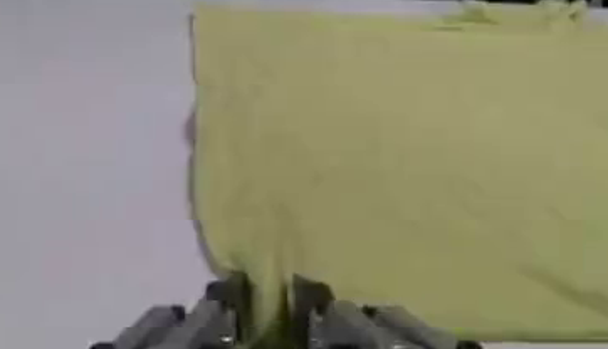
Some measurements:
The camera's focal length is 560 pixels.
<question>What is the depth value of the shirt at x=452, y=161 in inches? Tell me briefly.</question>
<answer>From where the picture was taken, the shirt at x=452, y=161 is about 13.7 inches away.</answer>
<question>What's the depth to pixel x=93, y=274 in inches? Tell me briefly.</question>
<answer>From where the picture was taken, pixel x=93, y=274 is about 9.0 inches away.</answer>
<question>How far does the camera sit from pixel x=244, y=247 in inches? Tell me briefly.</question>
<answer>From the lens, pixel x=244, y=247 is about 10.0 inches away.</answer>
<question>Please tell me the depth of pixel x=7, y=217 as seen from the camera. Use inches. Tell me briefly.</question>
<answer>The estimated depth of pixel x=7, y=217 from the camera is 9.9 inches.</answer>
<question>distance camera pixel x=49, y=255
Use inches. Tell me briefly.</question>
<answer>Along the camera's viewing axis, pixel x=49, y=255 is 9.3 inches out.</answer>
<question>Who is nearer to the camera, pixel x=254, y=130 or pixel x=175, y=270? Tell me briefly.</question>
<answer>Between pixel x=254, y=130 and pixel x=175, y=270, the lens is nearest to pixel x=175, y=270.</answer>
